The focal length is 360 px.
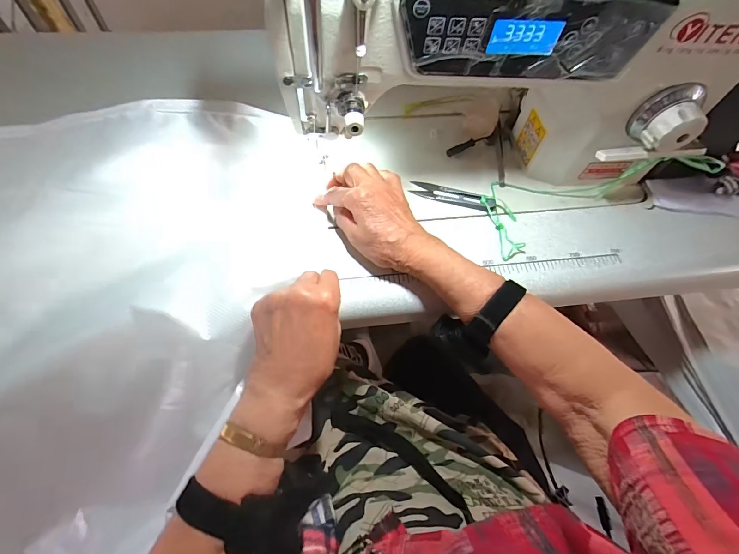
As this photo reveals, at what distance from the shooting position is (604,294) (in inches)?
15.25

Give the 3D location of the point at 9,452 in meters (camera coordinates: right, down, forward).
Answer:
(-0.300, 0.146, 0.299)

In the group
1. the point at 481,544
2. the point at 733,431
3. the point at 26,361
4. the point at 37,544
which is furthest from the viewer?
the point at 733,431

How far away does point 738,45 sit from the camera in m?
0.294

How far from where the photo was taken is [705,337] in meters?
0.494

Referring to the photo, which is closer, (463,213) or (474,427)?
(463,213)

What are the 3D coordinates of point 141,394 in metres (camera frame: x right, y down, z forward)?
(-0.195, 0.100, 0.306)

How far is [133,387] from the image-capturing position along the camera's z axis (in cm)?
30.2

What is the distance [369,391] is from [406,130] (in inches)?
13.45

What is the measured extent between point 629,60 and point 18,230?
0.538 metres

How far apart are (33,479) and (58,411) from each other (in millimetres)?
78

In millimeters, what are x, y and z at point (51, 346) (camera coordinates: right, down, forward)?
(-260, 57, 294)

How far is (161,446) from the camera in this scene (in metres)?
0.331

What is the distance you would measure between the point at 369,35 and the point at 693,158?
357 mm

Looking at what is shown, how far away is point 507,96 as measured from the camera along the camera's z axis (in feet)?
1.565

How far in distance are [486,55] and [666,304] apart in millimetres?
464

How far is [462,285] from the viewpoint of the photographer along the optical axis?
12.67 inches

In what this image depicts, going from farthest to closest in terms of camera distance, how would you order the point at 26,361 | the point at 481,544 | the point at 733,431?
the point at 733,431 → the point at 26,361 → the point at 481,544

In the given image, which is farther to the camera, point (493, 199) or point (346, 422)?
point (346, 422)

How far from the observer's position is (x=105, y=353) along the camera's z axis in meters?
0.292

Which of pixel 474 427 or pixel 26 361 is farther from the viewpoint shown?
pixel 474 427

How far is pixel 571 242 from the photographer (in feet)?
1.313

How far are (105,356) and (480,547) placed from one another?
317mm
